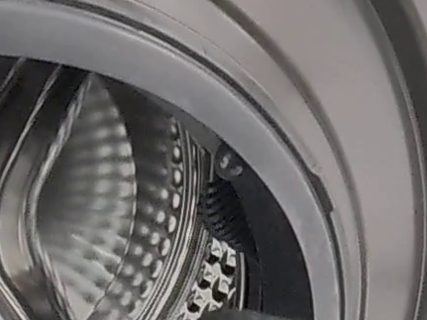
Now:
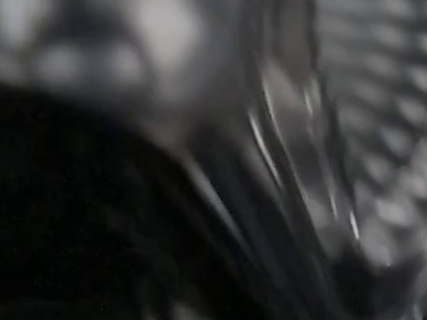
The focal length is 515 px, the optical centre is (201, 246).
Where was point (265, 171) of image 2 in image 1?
[13, 298]
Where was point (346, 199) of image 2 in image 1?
[59, 311]
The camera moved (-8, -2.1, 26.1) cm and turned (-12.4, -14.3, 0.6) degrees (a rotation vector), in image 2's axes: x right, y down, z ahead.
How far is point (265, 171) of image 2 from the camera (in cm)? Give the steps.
In image 1: (13, 298)
Lens distortion: too large to triangulate
Depth by eye ≈ 21.5 cm
